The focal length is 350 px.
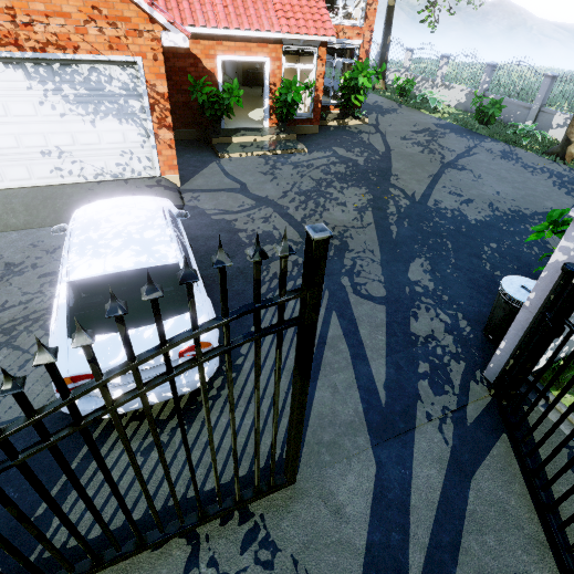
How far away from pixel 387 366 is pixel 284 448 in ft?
5.94

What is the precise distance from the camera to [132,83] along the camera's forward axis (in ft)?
24.4

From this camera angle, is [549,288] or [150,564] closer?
[150,564]

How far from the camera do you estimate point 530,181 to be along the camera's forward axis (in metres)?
10.9

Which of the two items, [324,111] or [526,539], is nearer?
[526,539]

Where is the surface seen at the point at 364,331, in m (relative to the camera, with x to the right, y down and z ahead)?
(1.20, 0.66, 5.42)

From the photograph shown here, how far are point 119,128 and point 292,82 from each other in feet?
19.0

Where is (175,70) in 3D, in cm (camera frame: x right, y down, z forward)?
(-343, -672, 1069)

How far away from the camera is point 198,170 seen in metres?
9.99

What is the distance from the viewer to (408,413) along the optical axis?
438 cm

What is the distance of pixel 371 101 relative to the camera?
19645mm

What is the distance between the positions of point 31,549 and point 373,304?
487 cm

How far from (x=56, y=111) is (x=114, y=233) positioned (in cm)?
481

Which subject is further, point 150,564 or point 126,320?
point 126,320

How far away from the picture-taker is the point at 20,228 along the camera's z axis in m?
7.16

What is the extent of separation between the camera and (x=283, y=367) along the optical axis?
15.9 ft

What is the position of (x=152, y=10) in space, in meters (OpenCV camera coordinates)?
(-2.54, -5.23, 6.48)

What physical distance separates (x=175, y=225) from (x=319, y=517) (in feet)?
14.5

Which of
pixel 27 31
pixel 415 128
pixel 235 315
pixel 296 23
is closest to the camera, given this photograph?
pixel 235 315

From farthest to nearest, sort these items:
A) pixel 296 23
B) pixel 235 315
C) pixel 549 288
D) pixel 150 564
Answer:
1. pixel 296 23
2. pixel 549 288
3. pixel 150 564
4. pixel 235 315

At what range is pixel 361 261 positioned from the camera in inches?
270

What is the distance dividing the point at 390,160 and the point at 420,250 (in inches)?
223

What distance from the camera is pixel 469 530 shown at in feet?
11.4
